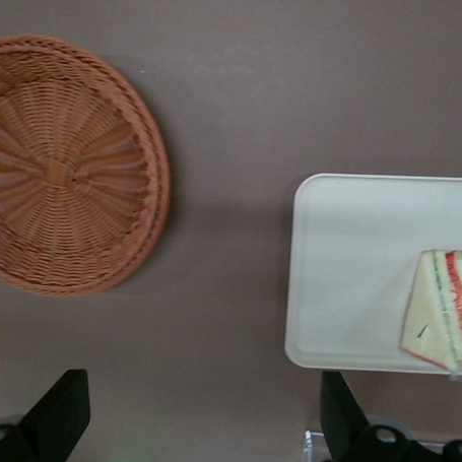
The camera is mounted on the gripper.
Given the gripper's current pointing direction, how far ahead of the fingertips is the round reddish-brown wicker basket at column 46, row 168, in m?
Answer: about 0.341 metres
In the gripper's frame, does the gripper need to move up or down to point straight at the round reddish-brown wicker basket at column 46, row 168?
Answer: up
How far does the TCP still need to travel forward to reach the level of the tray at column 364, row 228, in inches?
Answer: about 13.2 inches
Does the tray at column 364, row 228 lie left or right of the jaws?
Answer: right
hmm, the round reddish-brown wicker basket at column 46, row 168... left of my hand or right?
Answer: left
